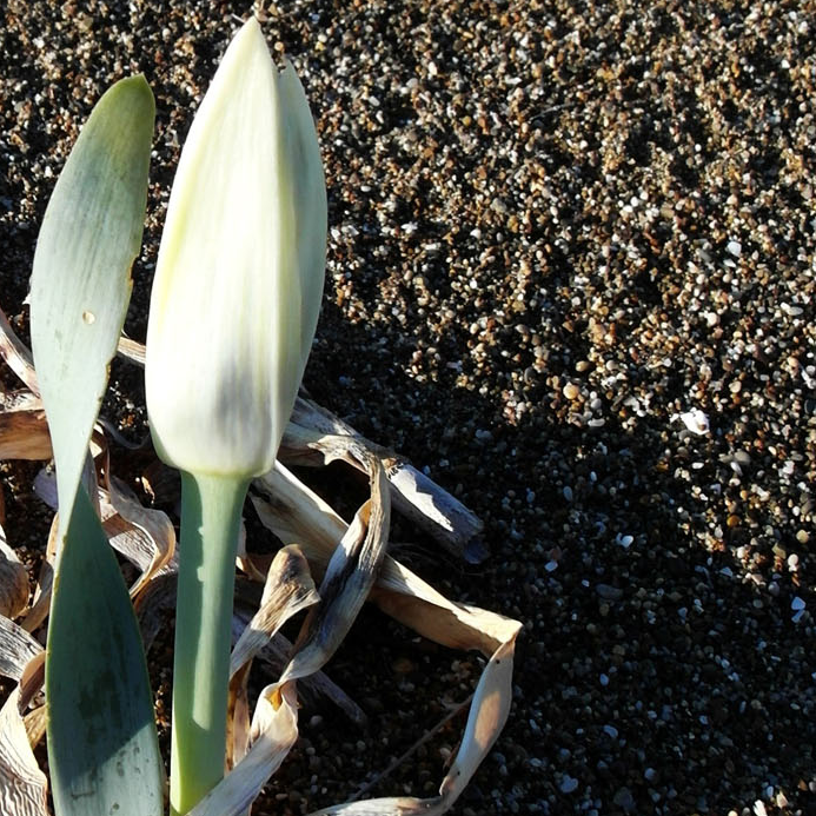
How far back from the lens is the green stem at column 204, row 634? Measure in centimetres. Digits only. 38.3
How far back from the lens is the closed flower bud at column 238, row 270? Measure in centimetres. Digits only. 32.7
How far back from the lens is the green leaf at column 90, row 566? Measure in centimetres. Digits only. 38.7
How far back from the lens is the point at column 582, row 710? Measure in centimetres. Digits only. 46.3
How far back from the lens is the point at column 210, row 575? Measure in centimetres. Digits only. 37.5
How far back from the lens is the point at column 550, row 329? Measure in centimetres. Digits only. 52.8
